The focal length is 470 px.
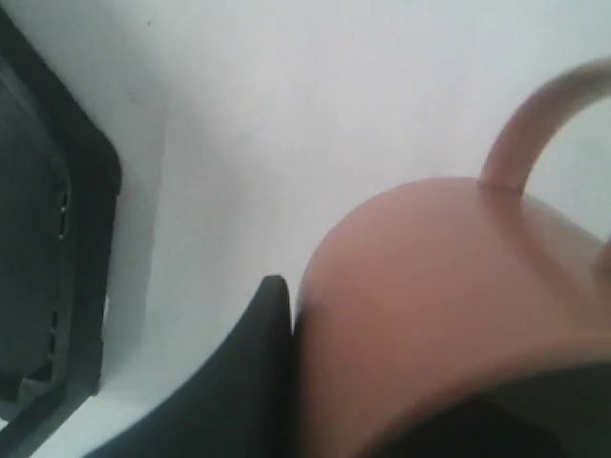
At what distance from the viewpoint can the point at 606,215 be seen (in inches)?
6.63

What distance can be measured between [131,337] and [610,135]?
7.69 inches

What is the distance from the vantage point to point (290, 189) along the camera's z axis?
7.09 inches

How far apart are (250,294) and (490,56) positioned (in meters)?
0.125

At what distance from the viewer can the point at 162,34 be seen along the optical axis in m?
0.183

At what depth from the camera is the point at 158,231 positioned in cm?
18.7

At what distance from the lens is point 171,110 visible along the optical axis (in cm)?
18.4

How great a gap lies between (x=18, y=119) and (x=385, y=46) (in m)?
0.143

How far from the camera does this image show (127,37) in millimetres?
184

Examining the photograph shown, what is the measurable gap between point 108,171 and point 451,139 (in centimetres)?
13.2

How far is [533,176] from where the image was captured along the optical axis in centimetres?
17.1

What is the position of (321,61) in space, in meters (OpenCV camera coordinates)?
(0.006, -0.055, 0.176)

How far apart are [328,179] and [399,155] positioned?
2.8cm

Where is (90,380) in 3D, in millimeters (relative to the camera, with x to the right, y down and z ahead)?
(-87, 70, 193)

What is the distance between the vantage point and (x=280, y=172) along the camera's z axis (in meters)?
0.180

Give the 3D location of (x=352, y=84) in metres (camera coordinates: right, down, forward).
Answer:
(0.018, -0.046, 0.176)

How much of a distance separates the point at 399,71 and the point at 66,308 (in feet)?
0.510

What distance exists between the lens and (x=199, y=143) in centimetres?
18.3
